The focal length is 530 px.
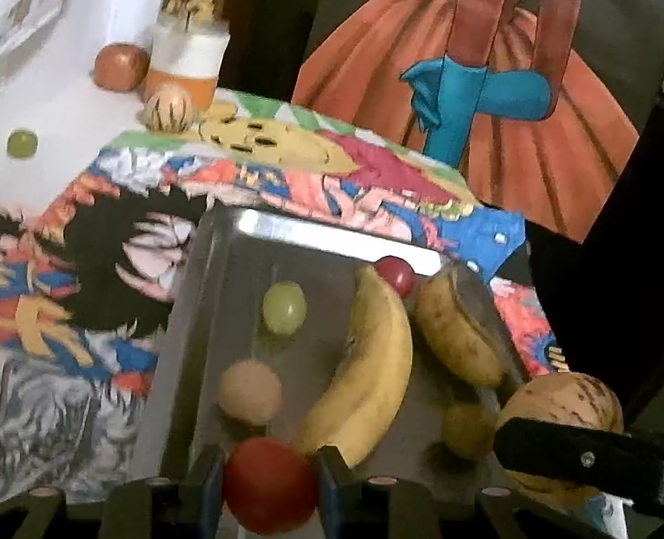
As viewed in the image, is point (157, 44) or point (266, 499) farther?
point (157, 44)

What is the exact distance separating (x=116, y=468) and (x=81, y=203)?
0.705ft

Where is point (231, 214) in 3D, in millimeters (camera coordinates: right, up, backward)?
(-68, 38, -354)

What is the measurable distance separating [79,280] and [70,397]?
0.088 meters

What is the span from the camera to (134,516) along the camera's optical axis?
7.7cm

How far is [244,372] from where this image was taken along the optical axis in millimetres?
212

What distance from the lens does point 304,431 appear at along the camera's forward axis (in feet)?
0.645

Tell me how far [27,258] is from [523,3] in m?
0.797

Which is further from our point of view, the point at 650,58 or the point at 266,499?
the point at 650,58

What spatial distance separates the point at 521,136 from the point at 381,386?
0.747 m

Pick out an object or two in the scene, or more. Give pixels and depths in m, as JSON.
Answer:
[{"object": "white-and-orange jar", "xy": [191, 54], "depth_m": 0.503}, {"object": "small red tomato", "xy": [268, 484], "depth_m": 0.126}, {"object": "metal tray", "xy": [194, 294], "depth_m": 0.265}, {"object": "tan round fruit", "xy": [251, 392], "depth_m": 0.208}, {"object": "darker banana", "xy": [455, 323], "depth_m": 0.289}, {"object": "striped small fruit", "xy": [167, 107], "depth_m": 0.465}]

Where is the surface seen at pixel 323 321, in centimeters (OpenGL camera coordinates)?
(-0.5, -3.0, -29.9)

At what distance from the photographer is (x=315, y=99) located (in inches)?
33.26

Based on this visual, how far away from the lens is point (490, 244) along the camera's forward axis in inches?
17.05

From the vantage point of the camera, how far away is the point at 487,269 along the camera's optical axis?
41.4 centimetres

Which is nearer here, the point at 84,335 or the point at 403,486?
the point at 403,486

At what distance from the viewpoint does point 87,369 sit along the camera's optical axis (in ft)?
0.681

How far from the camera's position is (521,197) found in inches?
35.25
